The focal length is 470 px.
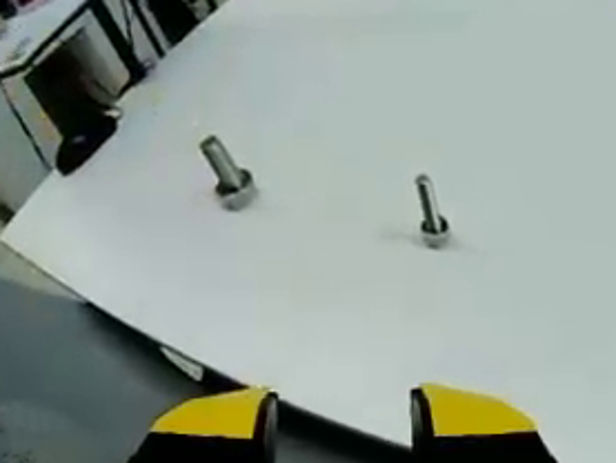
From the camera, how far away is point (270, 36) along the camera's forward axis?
0.670 metres

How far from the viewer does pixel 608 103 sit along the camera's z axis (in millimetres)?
347

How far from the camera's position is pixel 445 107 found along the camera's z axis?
16.53 inches

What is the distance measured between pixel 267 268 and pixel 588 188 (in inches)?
10.02

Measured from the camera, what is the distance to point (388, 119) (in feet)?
1.433

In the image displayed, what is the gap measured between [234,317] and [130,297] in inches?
4.69

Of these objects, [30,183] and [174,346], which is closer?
[174,346]

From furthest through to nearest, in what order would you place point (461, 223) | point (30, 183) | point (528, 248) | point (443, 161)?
point (30, 183) → point (443, 161) → point (461, 223) → point (528, 248)

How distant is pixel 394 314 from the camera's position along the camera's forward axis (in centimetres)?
30.4

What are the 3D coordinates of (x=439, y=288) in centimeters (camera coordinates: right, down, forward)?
(8.7, 3.9, 30.3)

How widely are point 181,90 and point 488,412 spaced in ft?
2.149

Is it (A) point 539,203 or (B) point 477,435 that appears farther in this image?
(A) point 539,203

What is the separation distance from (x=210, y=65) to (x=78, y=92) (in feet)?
6.231

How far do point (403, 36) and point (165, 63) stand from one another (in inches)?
17.20

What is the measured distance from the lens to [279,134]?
48.3 centimetres

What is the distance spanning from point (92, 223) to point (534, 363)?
0.470 m

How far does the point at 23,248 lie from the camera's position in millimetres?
538

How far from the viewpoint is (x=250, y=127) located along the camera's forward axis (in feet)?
1.684

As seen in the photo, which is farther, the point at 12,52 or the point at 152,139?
the point at 12,52

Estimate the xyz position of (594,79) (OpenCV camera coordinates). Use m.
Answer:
(0.274, -0.140, 0.371)

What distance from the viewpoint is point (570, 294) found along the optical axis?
263mm

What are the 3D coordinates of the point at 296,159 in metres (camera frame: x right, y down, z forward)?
(-0.011, -0.069, 0.446)

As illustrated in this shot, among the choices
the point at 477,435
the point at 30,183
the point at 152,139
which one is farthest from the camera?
the point at 30,183
